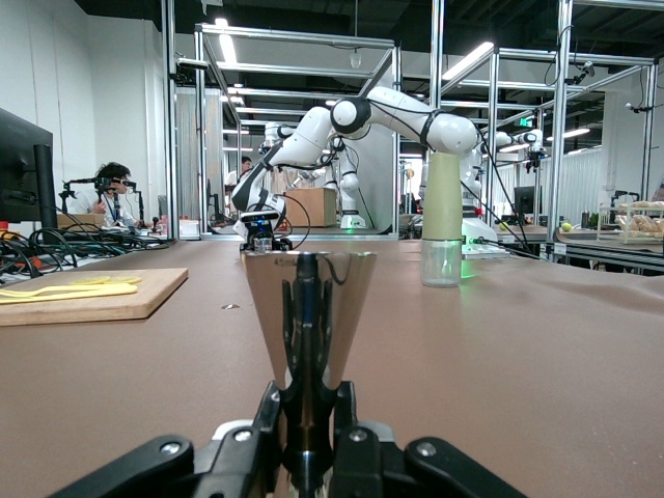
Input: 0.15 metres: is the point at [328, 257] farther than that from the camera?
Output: no
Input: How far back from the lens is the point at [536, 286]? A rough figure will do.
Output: 0.71 metres
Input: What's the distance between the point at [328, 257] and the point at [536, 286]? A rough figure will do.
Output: 0.70 metres
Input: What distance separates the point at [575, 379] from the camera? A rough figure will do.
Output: 0.31 metres
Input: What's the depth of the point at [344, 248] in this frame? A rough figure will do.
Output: 1.47 metres
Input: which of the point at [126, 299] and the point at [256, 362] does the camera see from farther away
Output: the point at [126, 299]
